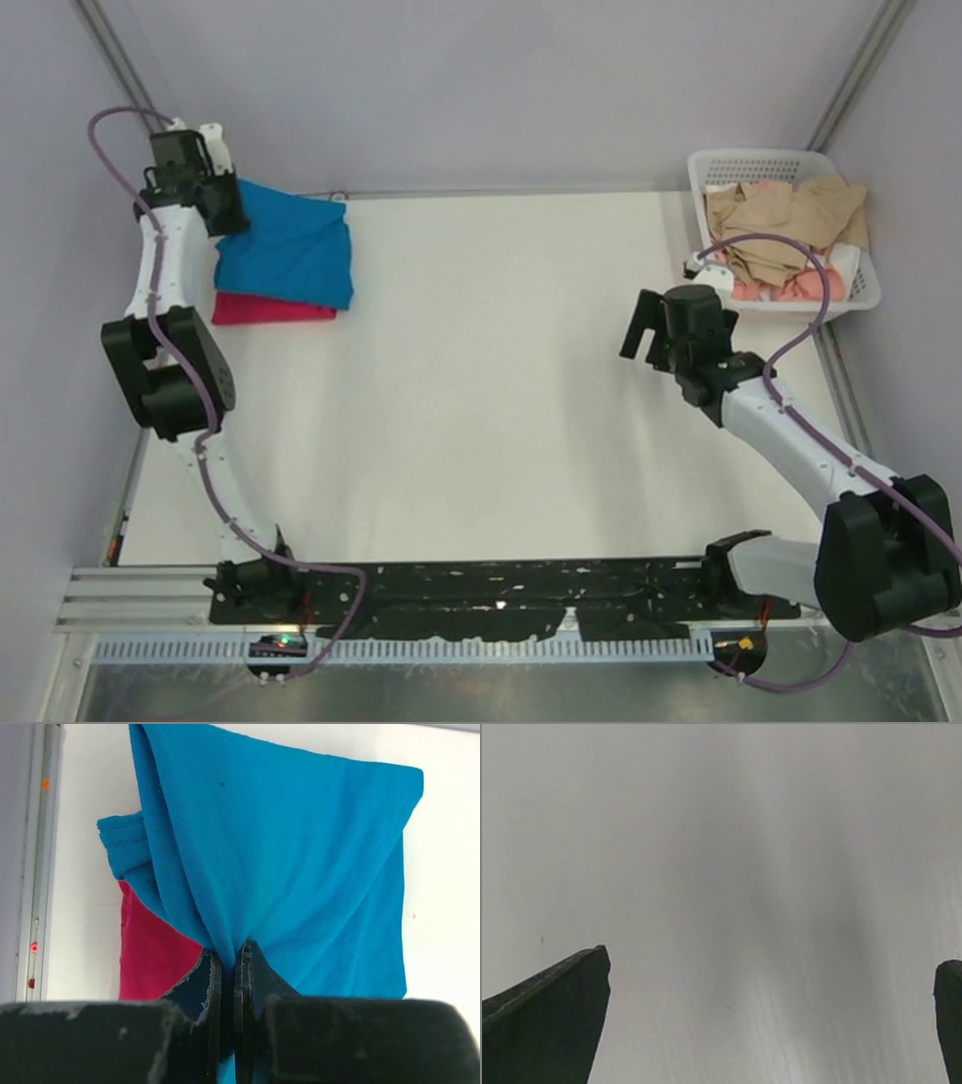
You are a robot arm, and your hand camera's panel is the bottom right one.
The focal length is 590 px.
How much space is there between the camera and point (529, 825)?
281 mm

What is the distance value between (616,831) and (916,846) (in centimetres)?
13.3

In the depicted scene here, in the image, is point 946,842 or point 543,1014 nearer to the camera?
point 543,1014

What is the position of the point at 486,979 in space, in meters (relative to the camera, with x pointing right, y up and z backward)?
(-0.109, -0.035, -0.284)

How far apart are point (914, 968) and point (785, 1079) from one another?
7.3 cm

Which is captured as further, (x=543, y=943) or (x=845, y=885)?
(x=543, y=943)

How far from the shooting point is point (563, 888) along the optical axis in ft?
0.91

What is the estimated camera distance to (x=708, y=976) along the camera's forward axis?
0.26 metres

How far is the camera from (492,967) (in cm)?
28.4

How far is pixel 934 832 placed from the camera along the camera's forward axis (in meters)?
0.24

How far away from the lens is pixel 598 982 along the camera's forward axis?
0.15 metres

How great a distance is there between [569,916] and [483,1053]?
0.612 ft

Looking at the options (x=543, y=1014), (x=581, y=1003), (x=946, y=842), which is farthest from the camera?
(x=946, y=842)

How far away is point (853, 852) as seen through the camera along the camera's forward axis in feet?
0.81

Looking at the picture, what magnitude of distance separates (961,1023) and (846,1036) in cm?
12.6

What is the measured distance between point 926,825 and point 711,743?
101 millimetres

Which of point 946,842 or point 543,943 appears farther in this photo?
point 543,943

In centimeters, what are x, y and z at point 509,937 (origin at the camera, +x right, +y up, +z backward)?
(-9.8, -1.5, -28.2)

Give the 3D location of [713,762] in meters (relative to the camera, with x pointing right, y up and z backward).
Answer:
(-0.003, 0.063, -0.261)

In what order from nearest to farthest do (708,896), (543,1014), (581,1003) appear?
(543,1014) < (581,1003) < (708,896)

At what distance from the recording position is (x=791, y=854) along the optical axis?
9.94 inches

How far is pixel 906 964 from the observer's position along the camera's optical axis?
0.24m

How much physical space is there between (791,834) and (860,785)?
36 millimetres
